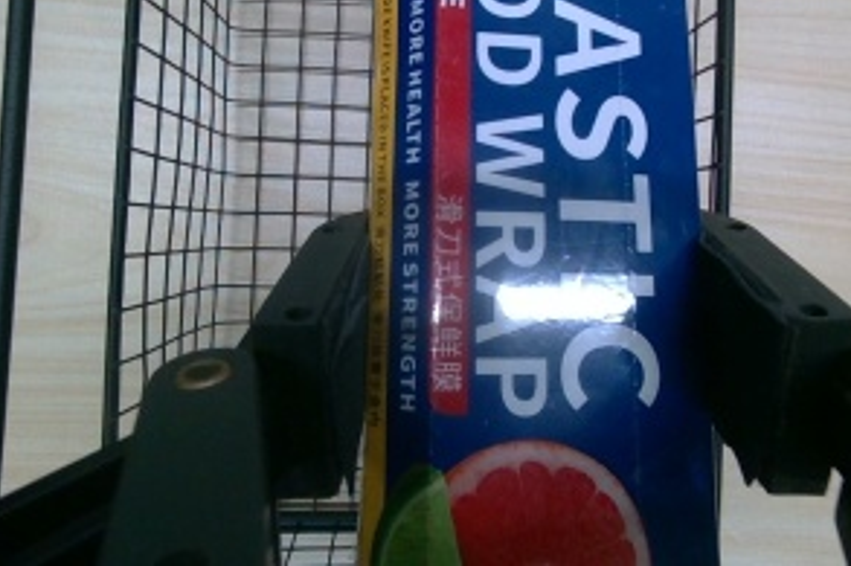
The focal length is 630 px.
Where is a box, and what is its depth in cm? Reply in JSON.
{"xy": [541, 442], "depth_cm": 8.0}
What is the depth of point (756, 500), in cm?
23.9
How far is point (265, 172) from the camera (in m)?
0.23
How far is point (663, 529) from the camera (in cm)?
8.0
